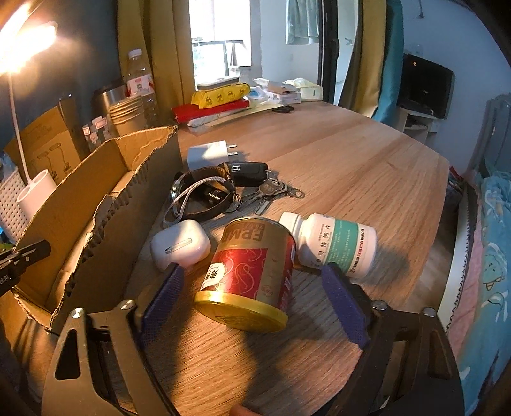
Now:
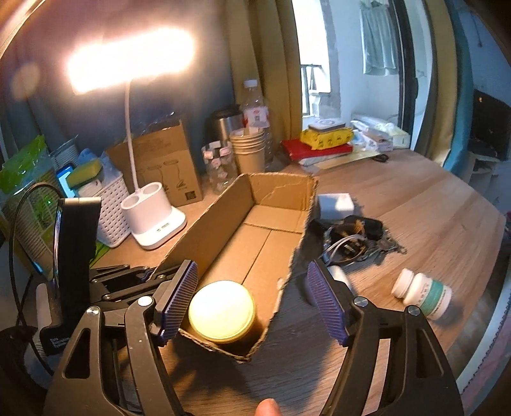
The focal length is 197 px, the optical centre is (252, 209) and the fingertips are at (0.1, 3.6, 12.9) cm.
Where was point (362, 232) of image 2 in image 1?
[227, 174]
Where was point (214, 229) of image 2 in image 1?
[74, 200]
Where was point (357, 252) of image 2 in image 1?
[221, 199]
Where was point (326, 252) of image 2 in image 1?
[175, 204]
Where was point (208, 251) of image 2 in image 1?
[71, 225]
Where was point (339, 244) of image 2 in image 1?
[188, 190]
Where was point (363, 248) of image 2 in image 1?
[229, 193]
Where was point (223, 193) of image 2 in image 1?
[83, 162]
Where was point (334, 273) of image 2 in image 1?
[184, 228]
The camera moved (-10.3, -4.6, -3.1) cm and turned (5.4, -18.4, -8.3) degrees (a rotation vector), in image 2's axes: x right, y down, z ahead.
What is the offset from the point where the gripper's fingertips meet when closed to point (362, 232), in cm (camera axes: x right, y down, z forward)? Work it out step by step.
Match in image 1: (227, 174)
Lens distortion: too large to triangulate
Depth by eye: about 23.1 cm
Right of the camera: about 14.4 cm
Down from the camera: about 3.0 cm
From the fingertips = (right, down, depth) - fingertips = (14.4, 3.0, 23.1) - (0.1, 3.6, 12.9) = (14.3, -0.6, 10.2) cm
Between the fingers? no
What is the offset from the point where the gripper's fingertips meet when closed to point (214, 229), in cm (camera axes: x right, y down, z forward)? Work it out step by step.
Match in image 1: (74, 200)
Lens distortion: too large to triangulate
Depth by eye: about 27.0 cm
Right of the camera: about -5.4 cm
Down from the camera: about 2.8 cm
From the fingertips = (right, down, depth) - fingertips = (-5.4, 2.8, 27.0) - (0.1, 3.6, 12.9) = (-5.5, -0.8, 14.1) cm
Between the fingers? no
